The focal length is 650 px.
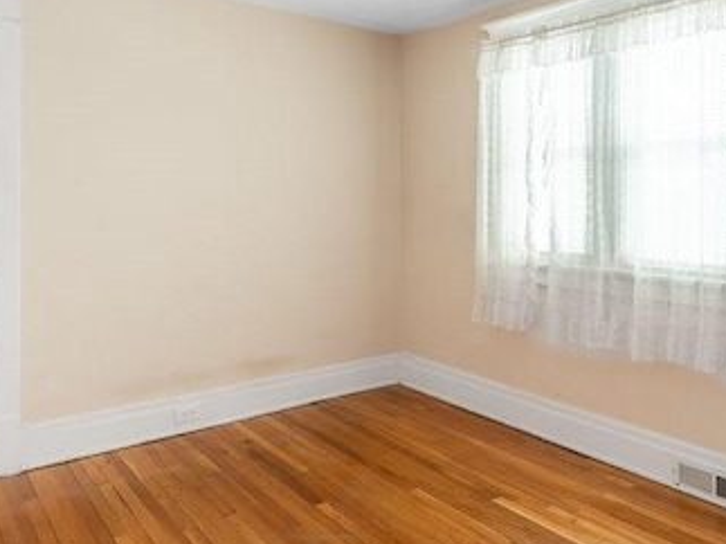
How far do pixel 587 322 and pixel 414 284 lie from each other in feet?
5.67

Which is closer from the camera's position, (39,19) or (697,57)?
(697,57)

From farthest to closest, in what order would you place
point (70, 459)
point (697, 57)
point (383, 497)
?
1. point (70, 459)
2. point (383, 497)
3. point (697, 57)

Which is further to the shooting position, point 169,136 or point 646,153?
point 169,136

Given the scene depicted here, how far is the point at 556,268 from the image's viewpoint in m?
3.42

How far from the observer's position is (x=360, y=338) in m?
4.73

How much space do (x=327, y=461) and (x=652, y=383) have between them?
170 cm

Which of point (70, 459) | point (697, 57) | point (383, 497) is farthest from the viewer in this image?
point (70, 459)

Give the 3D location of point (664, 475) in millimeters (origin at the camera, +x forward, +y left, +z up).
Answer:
(2969, -1434, -968)

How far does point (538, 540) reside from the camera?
2.60 meters

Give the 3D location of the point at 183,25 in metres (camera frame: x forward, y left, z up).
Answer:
(3.87, 1.00, 1.43)

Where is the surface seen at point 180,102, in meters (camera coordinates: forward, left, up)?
(3.91, 1.01, 0.99)

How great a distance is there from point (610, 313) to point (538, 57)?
145 cm

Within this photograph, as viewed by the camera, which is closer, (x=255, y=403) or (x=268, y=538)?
(x=268, y=538)

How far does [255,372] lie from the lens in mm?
4333

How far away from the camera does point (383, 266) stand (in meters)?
4.80

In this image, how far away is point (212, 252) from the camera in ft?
13.5

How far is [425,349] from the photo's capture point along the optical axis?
15.2 feet

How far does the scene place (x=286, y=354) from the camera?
14.5 feet

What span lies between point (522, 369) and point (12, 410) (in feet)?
8.60

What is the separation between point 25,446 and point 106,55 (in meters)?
2.03

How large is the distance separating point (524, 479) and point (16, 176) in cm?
289

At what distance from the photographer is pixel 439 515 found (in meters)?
2.87
